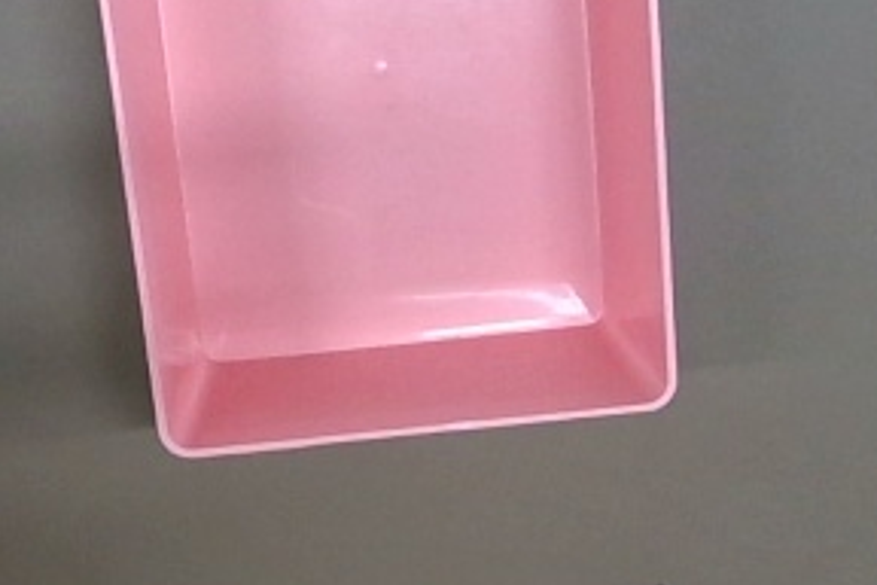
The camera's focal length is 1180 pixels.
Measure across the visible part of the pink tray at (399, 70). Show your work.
Real size ≈ 24.2 cm
Opposite edges: (118, 100), (657, 44)
Size in pixels = √((657 − 118)² + (100 − 44)²) = 542 px
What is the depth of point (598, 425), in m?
0.646
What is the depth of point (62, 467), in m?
0.648
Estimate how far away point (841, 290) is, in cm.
63.2
